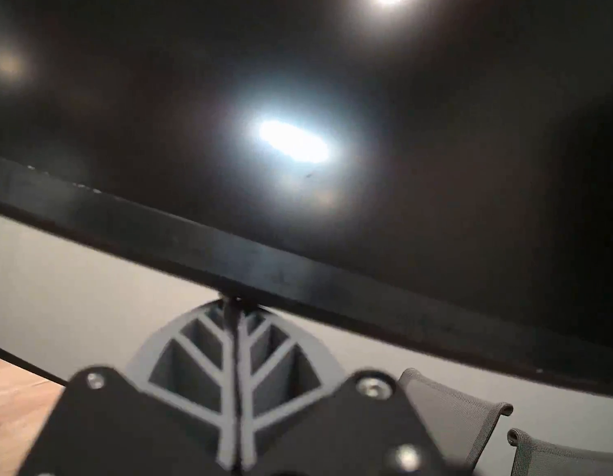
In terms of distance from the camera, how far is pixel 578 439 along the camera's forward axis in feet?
5.81

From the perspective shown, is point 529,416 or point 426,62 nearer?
point 426,62

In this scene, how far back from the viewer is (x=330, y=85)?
10.5 cm

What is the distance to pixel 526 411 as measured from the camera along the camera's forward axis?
6.589 feet

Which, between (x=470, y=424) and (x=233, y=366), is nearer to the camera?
(x=233, y=366)

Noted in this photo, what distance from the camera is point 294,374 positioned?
0.307 ft

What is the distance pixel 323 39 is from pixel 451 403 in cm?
128.5

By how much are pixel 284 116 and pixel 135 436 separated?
0.08 metres

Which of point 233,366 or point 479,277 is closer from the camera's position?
point 233,366

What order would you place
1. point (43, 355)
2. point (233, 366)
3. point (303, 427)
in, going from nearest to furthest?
point (303, 427), point (233, 366), point (43, 355)

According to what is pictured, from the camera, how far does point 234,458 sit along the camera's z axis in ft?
0.22

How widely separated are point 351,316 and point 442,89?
0.07 m

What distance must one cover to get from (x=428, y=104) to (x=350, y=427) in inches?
3.32

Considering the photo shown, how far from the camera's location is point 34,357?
2.27 m

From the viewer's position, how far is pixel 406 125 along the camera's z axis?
11.2cm

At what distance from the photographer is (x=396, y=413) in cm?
7.3

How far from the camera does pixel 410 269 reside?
0.13 meters

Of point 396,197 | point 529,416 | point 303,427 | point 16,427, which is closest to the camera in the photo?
point 303,427

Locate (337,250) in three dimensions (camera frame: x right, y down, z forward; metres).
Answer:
(0.009, 0.004, 0.120)

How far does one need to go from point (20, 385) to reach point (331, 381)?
0.60 meters

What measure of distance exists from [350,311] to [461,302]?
0.04 metres

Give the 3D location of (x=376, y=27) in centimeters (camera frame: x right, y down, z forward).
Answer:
(2.0, -5.5, 10.1)

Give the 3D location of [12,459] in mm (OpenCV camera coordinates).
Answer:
(-272, 220, 322)
